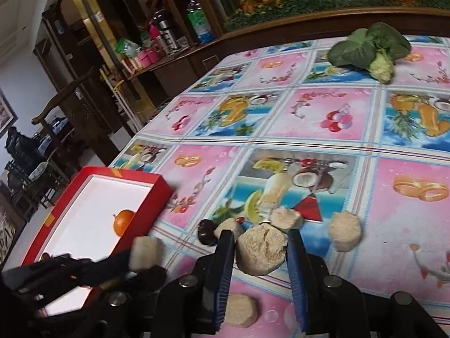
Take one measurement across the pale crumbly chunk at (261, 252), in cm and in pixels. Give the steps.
True size ≈ 2.6 cm
Endpoints: (260, 275), (263, 223)
Size in pixels = √((263 − 260)² + (275 − 223)²) = 52 px
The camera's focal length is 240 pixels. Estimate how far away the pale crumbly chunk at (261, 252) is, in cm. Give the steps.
Depth = focal length × true size / size in pixels = 240 × 2.6 / 52 = 12.0 cm
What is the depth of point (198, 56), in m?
1.353
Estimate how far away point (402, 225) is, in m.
0.157
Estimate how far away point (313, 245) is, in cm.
17.6
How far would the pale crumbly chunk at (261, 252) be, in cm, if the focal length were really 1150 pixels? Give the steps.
Depth = focal length × true size / size in pixels = 1150 × 2.6 / 52 = 57.5 cm
